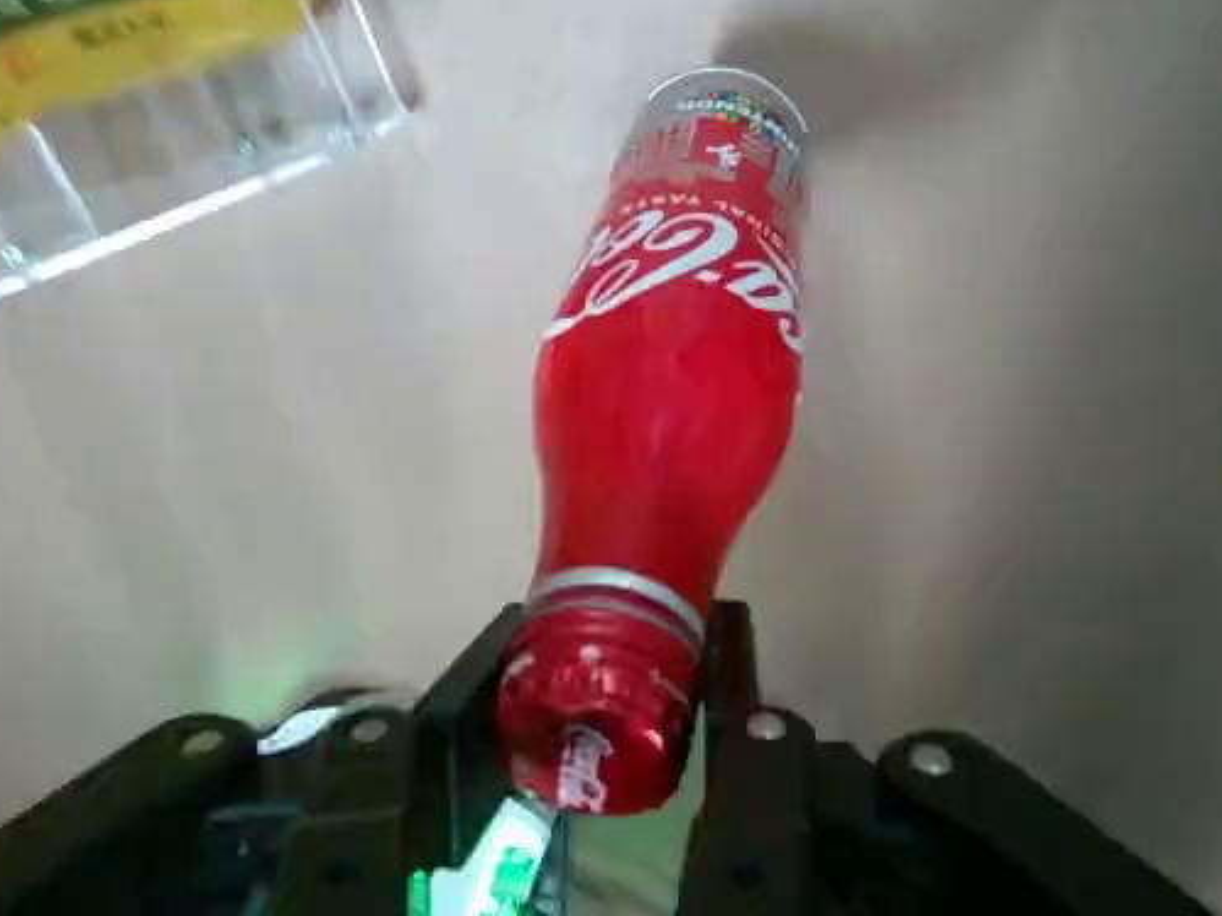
**Question:** Before the grasp: does the bottle at x=664, y=388 fit within a 0.98 inches grip aperture?
A) Yes
B) No
**Answer:** B) No

**Question:** How far back from the lens is the bottle at x=664, y=388?
A) 6 inches
B) 13 inches
**Answer:** A) 6 inches

